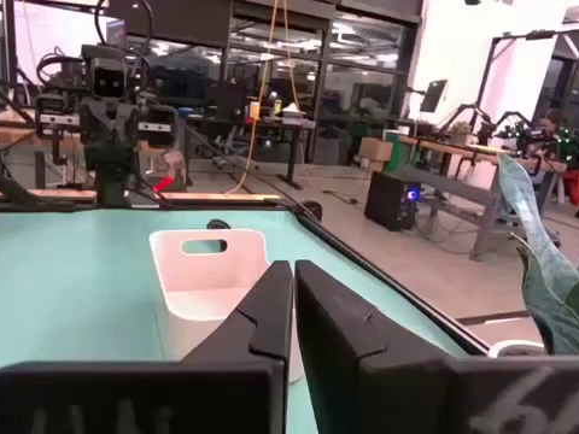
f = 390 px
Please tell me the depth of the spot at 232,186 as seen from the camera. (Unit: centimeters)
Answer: 417.5
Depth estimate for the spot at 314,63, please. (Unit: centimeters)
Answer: 503.3
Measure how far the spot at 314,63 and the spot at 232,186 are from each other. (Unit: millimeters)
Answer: 2071
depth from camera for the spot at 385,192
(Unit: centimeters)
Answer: 374.3
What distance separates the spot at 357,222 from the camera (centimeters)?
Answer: 376.2
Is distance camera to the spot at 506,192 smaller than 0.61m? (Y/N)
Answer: Y
